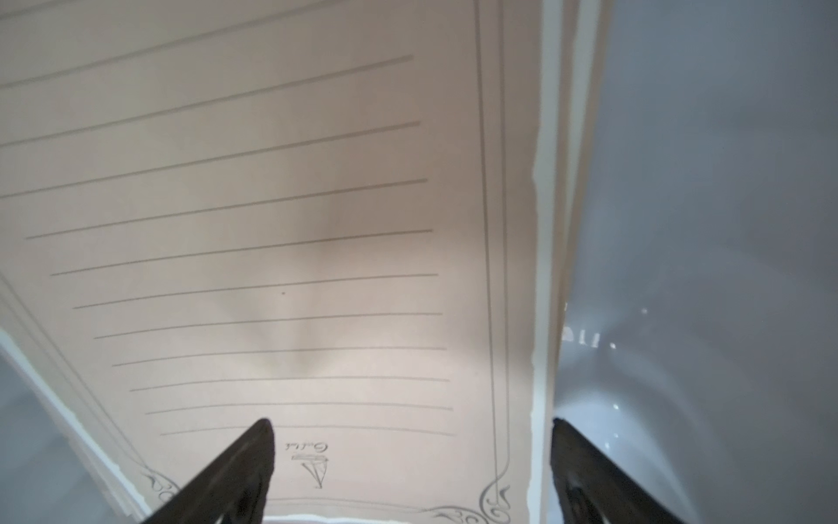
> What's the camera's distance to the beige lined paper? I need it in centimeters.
7.8
